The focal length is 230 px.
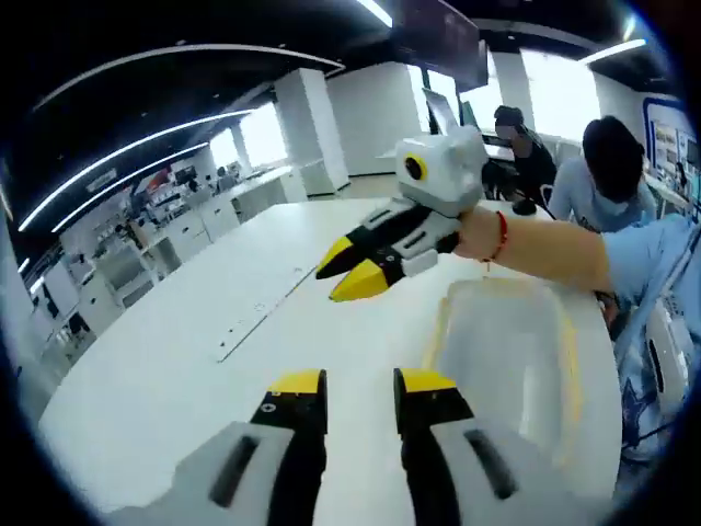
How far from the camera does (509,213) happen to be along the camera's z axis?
0.548 m

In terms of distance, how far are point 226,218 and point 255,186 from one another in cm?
71.1

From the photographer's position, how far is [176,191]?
4030 mm

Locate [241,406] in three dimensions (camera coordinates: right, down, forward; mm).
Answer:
(-148, 186, 228)

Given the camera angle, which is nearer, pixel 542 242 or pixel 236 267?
pixel 542 242

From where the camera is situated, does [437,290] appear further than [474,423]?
Yes

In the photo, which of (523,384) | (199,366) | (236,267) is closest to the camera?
(523,384)

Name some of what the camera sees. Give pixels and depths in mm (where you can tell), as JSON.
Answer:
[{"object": "white table", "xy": [164, 362]}, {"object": "storage box", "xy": [515, 362], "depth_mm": 210}]

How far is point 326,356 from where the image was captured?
288 mm

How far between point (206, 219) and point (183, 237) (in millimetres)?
310

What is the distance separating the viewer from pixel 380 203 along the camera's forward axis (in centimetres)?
78.8

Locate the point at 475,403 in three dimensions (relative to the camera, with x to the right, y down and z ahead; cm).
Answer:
(12.7, 15.1, 18.6)

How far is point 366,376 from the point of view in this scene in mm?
252

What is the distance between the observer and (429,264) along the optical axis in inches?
7.66

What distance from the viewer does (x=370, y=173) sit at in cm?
479.8

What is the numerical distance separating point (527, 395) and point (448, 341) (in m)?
0.129

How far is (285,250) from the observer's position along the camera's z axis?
60.5 centimetres

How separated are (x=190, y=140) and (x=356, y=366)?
680.2 centimetres
